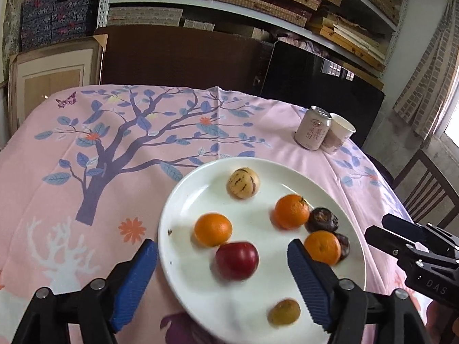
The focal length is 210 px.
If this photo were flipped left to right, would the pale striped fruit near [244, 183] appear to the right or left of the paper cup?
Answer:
right
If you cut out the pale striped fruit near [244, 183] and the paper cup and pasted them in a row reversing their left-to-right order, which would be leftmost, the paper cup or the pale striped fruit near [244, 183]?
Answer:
the paper cup
